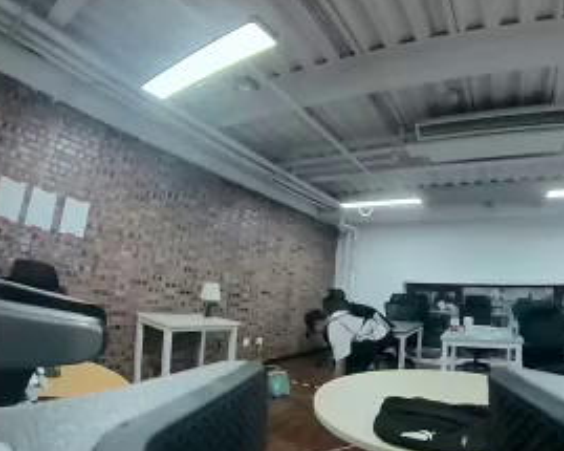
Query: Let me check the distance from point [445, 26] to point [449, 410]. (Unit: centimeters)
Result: 226.7 centimeters
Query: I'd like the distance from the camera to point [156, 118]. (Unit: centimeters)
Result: 291.2 centimeters
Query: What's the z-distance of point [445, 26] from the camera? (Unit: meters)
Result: 1.746 meters
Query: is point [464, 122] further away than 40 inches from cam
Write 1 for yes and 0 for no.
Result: 1
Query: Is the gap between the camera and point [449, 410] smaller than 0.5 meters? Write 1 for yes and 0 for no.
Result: 0
